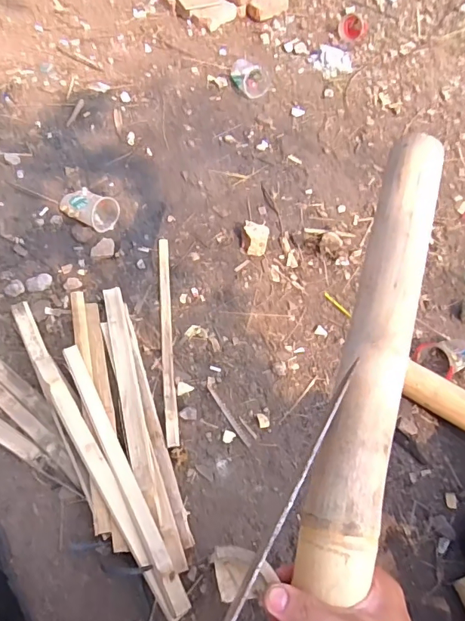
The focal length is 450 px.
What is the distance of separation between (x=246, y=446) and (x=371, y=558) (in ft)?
1.883

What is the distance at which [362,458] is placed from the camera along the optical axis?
359mm

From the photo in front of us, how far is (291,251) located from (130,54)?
1049 millimetres

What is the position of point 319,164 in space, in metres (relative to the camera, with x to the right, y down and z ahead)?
(0.269, -0.451, 1.387)

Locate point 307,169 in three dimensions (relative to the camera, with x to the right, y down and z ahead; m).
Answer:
(0.229, -0.430, 1.371)

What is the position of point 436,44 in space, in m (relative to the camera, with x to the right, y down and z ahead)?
(0.851, -1.106, 1.872)

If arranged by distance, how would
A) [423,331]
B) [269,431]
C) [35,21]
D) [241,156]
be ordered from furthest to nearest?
[35,21] > [241,156] > [423,331] > [269,431]

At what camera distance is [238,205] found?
1.266 m

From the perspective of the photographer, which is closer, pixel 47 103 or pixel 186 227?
pixel 186 227

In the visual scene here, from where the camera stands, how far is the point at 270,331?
1.053 m

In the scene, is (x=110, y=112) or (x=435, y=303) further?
(x=110, y=112)

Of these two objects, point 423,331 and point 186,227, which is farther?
point 186,227

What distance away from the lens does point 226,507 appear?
0.851m

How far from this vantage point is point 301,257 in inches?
46.49

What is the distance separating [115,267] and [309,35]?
4.436 feet

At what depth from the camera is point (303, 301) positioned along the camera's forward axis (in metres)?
1.108

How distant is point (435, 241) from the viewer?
122.7 centimetres

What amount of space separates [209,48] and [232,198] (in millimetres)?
789

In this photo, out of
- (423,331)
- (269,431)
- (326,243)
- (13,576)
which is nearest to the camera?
(13,576)

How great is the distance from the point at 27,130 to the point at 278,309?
0.968 m

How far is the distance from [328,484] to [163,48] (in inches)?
69.42

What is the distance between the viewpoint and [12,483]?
0.842 metres

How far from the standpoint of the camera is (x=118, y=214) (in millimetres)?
1207
